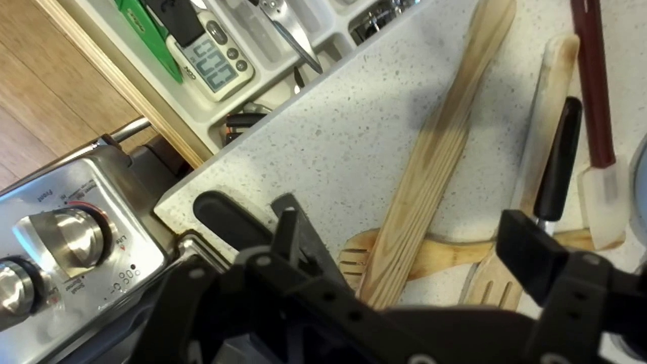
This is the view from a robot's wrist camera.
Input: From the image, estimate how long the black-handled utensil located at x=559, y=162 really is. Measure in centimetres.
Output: 11.2 centimetres
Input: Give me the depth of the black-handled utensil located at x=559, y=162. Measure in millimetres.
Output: 330 millimetres
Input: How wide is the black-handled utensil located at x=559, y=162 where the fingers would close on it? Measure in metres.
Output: 0.022 metres
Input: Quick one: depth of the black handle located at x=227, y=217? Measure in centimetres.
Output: 29.5 centimetres
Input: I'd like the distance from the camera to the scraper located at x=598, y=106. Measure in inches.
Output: 12.7 inches
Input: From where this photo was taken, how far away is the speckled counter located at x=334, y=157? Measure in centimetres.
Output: 31.0 centimetres
